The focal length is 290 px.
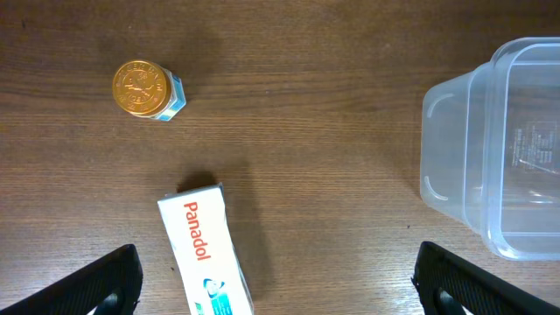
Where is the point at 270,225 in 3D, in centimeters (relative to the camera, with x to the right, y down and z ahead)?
(-1.0, 6.1, 26.2)

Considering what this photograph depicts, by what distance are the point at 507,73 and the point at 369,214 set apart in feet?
0.504

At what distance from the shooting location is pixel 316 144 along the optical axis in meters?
0.259

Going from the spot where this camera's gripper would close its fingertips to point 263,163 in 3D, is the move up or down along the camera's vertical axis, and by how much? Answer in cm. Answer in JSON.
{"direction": "up", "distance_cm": 2.9}

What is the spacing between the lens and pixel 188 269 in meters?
0.227

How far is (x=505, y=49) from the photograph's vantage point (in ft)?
0.537

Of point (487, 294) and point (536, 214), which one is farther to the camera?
point (536, 214)

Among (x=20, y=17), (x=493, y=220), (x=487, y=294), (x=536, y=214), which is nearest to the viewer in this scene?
(x=487, y=294)

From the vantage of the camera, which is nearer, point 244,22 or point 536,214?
point 244,22

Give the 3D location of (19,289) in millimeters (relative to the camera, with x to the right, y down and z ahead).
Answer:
(-234, 117, 252)

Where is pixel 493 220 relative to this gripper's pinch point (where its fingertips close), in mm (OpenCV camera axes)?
(127, 3, 72)

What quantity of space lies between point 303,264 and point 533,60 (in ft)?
0.771

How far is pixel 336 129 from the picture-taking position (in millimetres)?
260

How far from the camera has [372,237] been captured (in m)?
0.268

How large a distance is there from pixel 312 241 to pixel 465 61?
221mm

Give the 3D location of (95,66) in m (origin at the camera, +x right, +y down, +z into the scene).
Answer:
(-0.161, -0.079, 0.244)

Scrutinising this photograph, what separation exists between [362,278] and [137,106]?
0.245 m

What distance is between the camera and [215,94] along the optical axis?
251mm

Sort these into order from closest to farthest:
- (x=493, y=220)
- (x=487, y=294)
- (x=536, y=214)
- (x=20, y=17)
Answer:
1. (x=487, y=294)
2. (x=493, y=220)
3. (x=20, y=17)
4. (x=536, y=214)

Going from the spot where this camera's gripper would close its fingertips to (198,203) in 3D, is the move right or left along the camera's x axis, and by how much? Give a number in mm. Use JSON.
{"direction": "left", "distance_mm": 64}

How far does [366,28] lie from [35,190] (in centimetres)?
32.7

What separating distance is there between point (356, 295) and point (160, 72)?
0.258 m

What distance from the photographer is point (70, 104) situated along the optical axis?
0.244 m

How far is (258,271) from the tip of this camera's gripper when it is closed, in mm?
185

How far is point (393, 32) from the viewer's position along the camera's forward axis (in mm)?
257

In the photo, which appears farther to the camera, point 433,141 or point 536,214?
point 536,214

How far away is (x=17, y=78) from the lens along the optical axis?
24.1 cm
